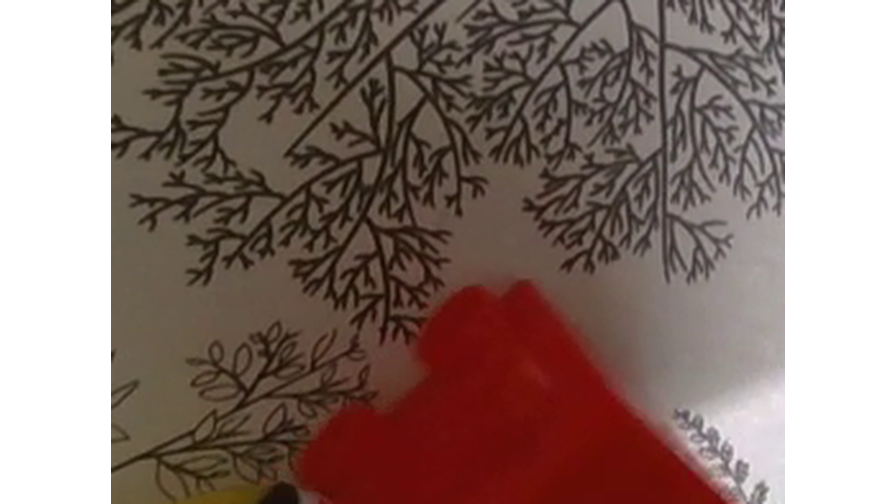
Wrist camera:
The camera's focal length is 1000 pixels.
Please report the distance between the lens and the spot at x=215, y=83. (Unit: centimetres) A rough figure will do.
About 9cm.

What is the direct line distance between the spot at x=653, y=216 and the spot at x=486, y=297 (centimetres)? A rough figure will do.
About 2cm.

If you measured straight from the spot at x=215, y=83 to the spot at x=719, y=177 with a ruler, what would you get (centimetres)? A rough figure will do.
About 5cm.

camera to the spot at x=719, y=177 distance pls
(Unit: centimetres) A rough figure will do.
About 11cm.

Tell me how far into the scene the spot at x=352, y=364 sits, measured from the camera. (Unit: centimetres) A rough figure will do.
About 10cm.

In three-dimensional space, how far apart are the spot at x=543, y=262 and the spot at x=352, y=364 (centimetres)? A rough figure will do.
About 2cm.

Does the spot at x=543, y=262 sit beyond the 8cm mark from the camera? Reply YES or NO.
YES.

